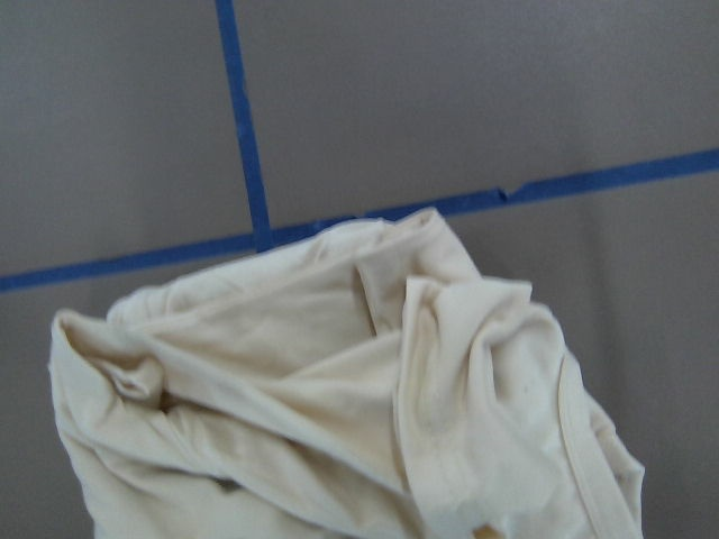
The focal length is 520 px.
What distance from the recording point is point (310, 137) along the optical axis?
277mm

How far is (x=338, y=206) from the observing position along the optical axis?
274 millimetres

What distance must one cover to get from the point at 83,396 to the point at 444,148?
0.204 m

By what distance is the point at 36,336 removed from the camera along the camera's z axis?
0.314 meters

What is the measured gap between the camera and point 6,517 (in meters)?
0.320

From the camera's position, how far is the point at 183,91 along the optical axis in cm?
29.2

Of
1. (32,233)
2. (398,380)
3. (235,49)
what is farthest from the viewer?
(32,233)

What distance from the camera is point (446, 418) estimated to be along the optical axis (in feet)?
0.619

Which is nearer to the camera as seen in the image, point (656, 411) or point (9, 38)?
point (656, 411)

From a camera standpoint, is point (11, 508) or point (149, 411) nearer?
point (149, 411)

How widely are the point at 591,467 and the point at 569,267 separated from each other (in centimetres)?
9.8

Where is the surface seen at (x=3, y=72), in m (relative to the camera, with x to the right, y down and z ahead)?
(-0.220, -0.120, 0.318)

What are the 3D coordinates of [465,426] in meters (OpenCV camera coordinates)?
(0.037, 0.057, 0.185)

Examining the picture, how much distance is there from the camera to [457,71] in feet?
0.854

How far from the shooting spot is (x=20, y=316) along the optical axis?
316mm

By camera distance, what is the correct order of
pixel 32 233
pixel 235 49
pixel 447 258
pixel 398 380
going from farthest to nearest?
pixel 32 233, pixel 235 49, pixel 447 258, pixel 398 380

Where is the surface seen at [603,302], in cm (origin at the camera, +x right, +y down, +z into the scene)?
(11.5, 1.7, 24.7)

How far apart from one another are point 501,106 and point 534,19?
0.044 metres

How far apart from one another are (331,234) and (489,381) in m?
0.111

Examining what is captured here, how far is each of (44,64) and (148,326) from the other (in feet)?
0.599

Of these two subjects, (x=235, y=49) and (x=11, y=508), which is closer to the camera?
(x=235, y=49)

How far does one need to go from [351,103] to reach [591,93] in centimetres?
11.8

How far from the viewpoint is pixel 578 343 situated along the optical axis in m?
0.249
